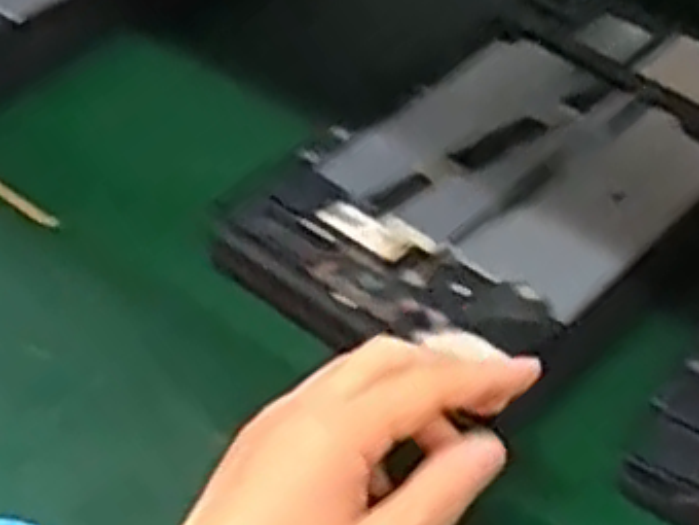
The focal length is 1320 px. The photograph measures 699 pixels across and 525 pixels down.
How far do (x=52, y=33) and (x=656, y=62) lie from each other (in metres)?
0.286

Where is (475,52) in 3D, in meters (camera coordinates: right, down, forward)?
(0.059, -0.096, 0.613)

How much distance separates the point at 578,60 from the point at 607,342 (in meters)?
0.154

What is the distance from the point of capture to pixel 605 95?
0.588m

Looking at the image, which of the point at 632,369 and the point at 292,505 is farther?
the point at 632,369

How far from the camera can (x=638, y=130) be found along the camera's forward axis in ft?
1.861

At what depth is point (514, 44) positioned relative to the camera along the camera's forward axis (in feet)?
2.002

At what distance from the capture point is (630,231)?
20.85 inches

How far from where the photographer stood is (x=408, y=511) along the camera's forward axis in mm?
408

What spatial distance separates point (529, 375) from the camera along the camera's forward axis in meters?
0.435

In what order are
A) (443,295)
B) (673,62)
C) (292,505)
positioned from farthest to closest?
1. (673,62)
2. (443,295)
3. (292,505)

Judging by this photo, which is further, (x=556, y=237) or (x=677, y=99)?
(x=677, y=99)

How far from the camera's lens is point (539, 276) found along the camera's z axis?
50.7 centimetres

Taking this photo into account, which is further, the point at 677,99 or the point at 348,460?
the point at 677,99

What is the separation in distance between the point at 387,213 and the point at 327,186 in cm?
3.2

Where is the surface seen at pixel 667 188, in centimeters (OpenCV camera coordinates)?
(13.3, -3.1, 54.5)

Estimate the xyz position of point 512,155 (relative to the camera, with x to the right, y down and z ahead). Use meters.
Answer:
(0.070, -0.046, 0.566)

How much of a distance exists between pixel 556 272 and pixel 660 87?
129 millimetres

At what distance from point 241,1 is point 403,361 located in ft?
1.009

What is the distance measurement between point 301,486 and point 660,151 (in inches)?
9.83

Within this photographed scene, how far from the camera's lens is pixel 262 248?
519 mm

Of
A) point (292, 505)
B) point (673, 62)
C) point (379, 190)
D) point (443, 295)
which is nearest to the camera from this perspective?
point (292, 505)

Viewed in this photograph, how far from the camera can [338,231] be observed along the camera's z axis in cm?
53.0
